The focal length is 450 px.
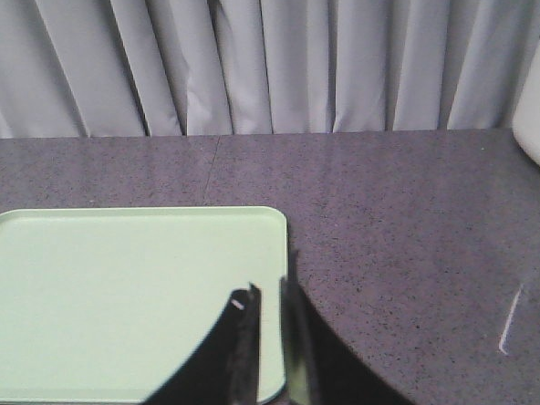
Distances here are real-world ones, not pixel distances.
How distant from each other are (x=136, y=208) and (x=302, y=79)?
34.2 centimetres

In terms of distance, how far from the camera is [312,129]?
0.78 m

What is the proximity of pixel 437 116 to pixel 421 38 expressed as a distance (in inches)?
5.52

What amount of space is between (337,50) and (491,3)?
0.707 ft

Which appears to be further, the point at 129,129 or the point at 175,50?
the point at 129,129

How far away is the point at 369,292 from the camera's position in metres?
0.47

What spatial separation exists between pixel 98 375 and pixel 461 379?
0.31m

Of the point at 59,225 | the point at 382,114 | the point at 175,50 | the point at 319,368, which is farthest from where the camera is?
the point at 382,114

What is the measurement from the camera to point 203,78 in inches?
28.31

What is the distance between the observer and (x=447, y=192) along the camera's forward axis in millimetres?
611

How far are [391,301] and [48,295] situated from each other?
350mm

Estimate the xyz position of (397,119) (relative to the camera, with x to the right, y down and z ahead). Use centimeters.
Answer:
(21.1, -13.7, 75.4)

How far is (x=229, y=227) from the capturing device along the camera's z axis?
1.814 feet

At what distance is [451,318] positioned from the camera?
0.44 metres

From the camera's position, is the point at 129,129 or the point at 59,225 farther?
the point at 129,129

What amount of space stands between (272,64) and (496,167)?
1.197 feet

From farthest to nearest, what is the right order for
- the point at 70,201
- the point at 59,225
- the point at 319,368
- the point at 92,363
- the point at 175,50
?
the point at 175,50 > the point at 70,201 > the point at 59,225 > the point at 92,363 > the point at 319,368

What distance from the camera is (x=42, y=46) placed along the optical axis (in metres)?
0.69

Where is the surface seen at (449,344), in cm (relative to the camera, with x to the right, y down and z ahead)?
(16.1, 12.8, 41.3)

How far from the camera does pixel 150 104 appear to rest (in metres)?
0.75

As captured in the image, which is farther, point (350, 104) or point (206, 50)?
point (350, 104)

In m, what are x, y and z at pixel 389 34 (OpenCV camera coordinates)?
(0.178, -0.251, 0.677)

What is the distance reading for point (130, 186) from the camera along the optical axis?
0.65 meters
